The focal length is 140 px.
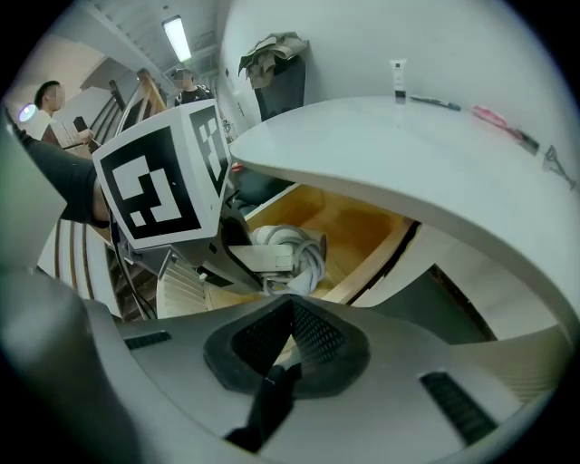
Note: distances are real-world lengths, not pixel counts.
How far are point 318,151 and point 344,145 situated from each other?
0.016 m

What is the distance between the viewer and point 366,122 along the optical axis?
0.307 ft

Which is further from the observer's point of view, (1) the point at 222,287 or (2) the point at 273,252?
(2) the point at 273,252

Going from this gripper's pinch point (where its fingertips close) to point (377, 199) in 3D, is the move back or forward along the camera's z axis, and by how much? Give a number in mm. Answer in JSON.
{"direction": "back", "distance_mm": 63}

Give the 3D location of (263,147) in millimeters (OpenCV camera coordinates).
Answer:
(-25, -69, 105)

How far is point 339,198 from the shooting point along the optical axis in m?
0.275

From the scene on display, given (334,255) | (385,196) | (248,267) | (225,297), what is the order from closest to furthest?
(385,196)
(248,267)
(225,297)
(334,255)

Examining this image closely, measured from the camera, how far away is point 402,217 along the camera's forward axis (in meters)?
0.169

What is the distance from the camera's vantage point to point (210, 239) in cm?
10.3

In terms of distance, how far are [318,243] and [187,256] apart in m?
0.129

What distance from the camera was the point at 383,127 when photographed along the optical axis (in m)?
0.079

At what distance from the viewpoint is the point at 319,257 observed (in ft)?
0.511

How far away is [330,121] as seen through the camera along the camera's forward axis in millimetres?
116

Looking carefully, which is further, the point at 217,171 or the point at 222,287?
the point at 222,287

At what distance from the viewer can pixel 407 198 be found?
3.5 cm

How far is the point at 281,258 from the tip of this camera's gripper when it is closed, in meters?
0.054

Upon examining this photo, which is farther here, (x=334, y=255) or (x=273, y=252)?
(x=334, y=255)

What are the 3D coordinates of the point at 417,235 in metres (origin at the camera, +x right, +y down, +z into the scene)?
(0.165, 0.009, 0.145)

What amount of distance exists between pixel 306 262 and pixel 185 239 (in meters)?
0.127

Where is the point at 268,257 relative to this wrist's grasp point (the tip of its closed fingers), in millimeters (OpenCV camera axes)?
(-21, -19, 49)

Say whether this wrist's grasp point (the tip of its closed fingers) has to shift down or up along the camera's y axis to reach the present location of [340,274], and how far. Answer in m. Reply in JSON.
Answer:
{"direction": "down", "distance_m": 0.032}

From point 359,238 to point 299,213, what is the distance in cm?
14.4

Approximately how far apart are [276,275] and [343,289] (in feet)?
0.263

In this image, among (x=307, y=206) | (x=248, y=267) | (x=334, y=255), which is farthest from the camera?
(x=307, y=206)

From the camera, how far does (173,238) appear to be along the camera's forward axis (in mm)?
64

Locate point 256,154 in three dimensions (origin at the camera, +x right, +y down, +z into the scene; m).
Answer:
(-0.028, -0.057, 0.096)

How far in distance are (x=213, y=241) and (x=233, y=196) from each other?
0.047 meters
